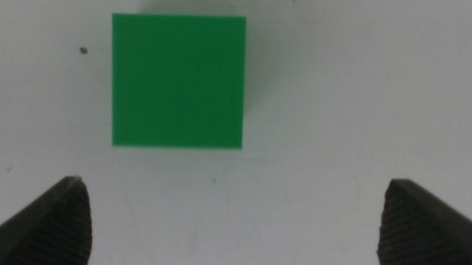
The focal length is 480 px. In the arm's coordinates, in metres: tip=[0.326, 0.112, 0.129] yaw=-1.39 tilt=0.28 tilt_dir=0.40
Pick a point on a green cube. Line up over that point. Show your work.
Green cube: pixel (178, 80)
Where the gripper would land: (239, 152)
Offset right in the picture ≈ -0.023 m
Offset up in the picture ≈ 0.029 m
Picture right, in the arm's axes = (cos(yaw), sin(yaw)) = (cos(-1.39), sin(-1.39)) = (0.180, -0.984)
Picture up, in the arm's axes = (-sin(yaw), cos(yaw)) = (0.984, 0.180)
Move = offset right × picture right + offset up × picture up = -0.023 × (0.180, -0.984) + 0.029 × (0.984, 0.180) = (0.024, 0.028) m
Target = tip + move = (0.326, 0.112) + (0.024, 0.028) = (0.350, 0.140) m
Distance to move = √(0.024² + 0.028²) = 0.037 m
Lined up before the move (within 0.02 m)? 0.037 ≥ 0.02, so no
